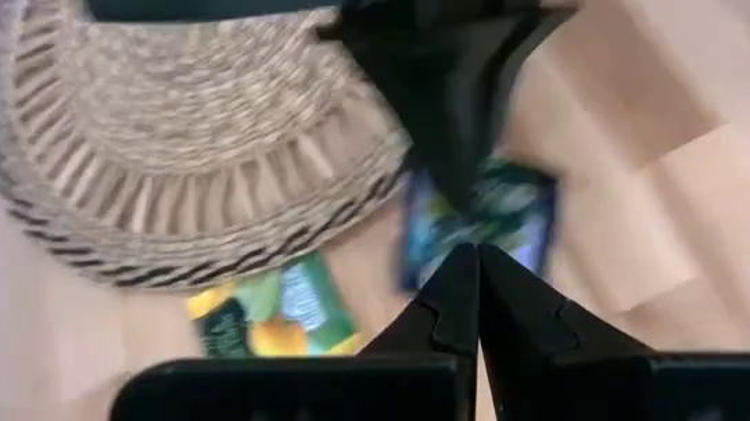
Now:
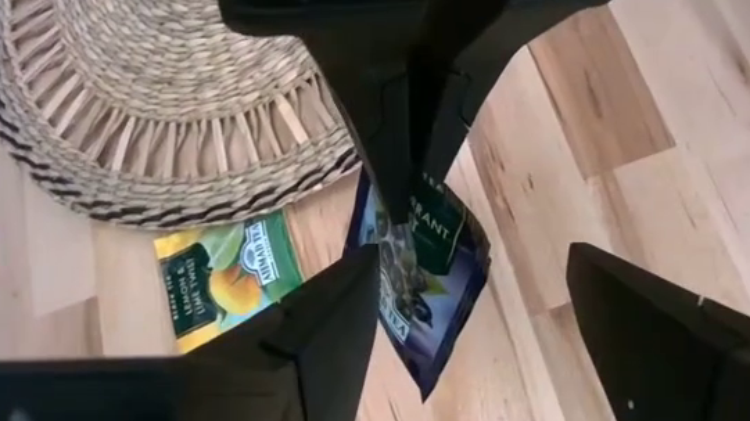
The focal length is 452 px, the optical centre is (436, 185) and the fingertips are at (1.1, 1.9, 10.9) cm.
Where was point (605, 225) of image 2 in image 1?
[665, 214]
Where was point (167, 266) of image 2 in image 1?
[202, 326]
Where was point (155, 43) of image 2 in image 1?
[165, 99]
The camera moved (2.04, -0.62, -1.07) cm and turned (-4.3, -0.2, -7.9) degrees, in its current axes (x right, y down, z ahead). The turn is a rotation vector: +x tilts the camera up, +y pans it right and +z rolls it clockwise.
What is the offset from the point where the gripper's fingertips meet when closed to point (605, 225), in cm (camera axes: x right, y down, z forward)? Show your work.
In image 1: (665, 214)
Lens distortion: small
Without the rotation = (665, 214) rotated by (4.3, 0.2, 7.9) degrees = (662, 211)
Parallax in x = 662 - 605 = 57 px
Pixels from centre = 662 - 436 = 226 px
Depth = (focal length * move right - pixels from centre * move ahead) / parallax = (452 * 2.04 - 226 * (-1.07)) / 57 = (922.08 - (-241.82)) / 57 = 1163.9 / 57 = 20.4 cm
Right of the camera = (x - centre x) * depth / focal length = (605 - 436) * 20.4 / 452 = 7.6 cm
Down from the camera = (y - centre y) * depth / focal length = (225 - 185) * 20.4 / 452 = 1.8 cm
From the fingertips = (right, down, depth) - fingertips = (7.6, 1.8, 20.4) - (1.1, 1.9, 10.9) = (6.5, -0.1, 9.5) cm
Between the fingers? no
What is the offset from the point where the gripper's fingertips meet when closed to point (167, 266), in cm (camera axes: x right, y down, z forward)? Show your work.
In image 1: (202, 326)
Lens distortion: small
Without the rotation = (202, 326) rotated by (4.3, 0.2, 7.9) degrees = (194, 257)
Parallax in x = 194 - 167 = 27 px
Pixels from centre = 194 - 436 = -242 px
Depth = (focal length * move right - pixels from centre * move ahead) / parallax = (452 * 2.04 - (-242) * (-1.07)) / 27 = (922.08 - 258.94) / 27 = 663.14 / 27 = 24.6 cm
Right of the camera: about -14.8 cm
Down from the camera: about 4.5 cm
From the fingertips = (right, down, depth) - fingertips = (-14.8, 4.5, 24.6) - (1.1, 1.9, 10.9) = (-15.9, 2.6, 13.7) cm
Between the fingers? no
